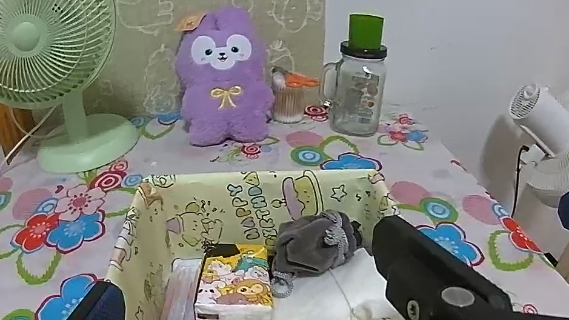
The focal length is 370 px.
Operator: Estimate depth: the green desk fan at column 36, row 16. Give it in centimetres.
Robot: The depth is 32.0 centimetres.
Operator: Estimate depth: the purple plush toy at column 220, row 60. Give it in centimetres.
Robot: The depth is 51.6 centimetres.
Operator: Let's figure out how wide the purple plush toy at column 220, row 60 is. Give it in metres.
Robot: Around 0.123 metres, I'd say.
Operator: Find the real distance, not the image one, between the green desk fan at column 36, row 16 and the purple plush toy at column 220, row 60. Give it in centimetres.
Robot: Roughly 27.0 centimetres.
